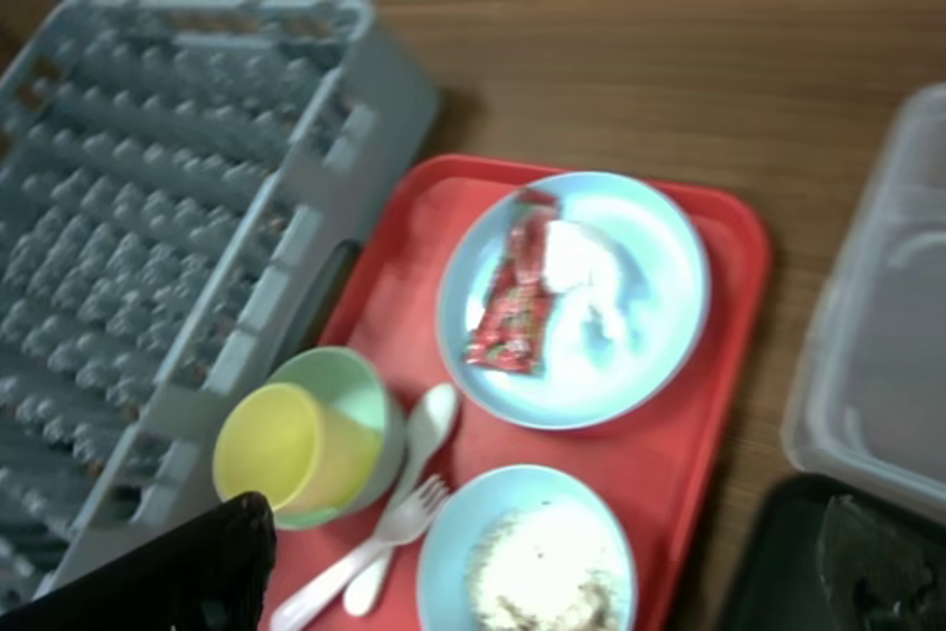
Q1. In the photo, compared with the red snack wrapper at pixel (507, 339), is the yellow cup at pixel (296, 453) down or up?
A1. down

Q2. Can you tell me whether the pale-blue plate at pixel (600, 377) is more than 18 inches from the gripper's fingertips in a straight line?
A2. No

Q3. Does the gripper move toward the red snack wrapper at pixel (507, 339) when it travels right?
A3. No

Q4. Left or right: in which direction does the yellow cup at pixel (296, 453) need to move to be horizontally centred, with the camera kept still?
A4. right

